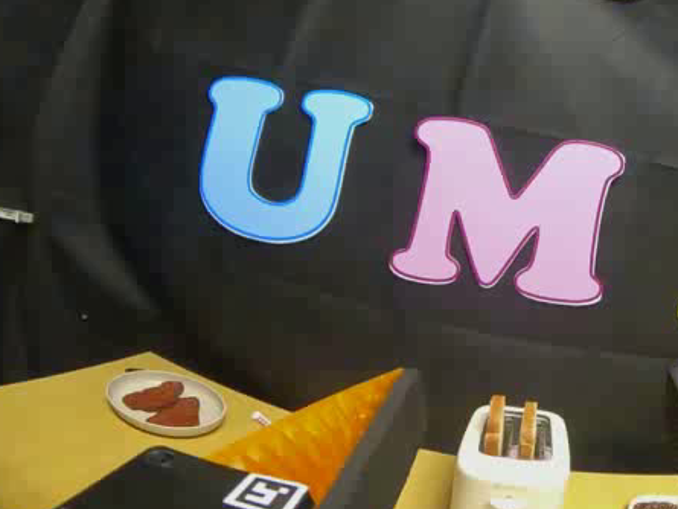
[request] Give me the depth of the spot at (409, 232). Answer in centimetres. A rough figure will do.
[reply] Approximately 81 centimetres.
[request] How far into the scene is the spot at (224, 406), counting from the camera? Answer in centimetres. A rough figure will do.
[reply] Somewhere near 83 centimetres.
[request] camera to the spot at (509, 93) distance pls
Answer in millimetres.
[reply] Close to 729 millimetres.
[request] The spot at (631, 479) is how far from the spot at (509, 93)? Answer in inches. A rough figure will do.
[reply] roughly 29 inches
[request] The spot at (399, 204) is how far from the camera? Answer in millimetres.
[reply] Estimated at 808 millimetres.
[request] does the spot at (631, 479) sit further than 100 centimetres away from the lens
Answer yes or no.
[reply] No.
